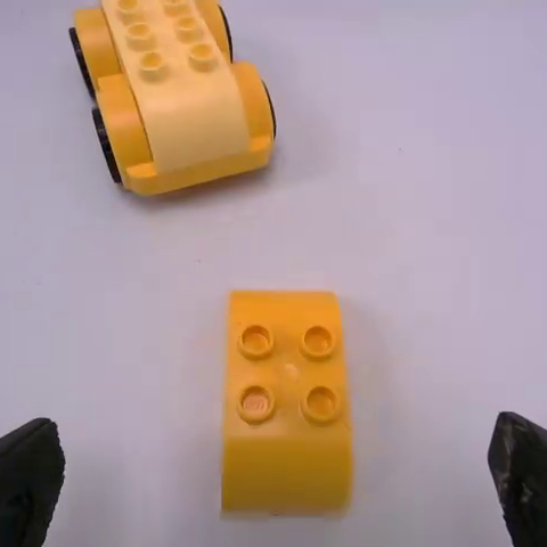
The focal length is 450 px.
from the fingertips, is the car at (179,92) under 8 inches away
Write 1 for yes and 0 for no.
1

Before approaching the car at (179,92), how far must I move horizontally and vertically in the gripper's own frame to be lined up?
left 29 millimeters and up 64 millimeters

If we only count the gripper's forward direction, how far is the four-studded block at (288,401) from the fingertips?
14 millimeters

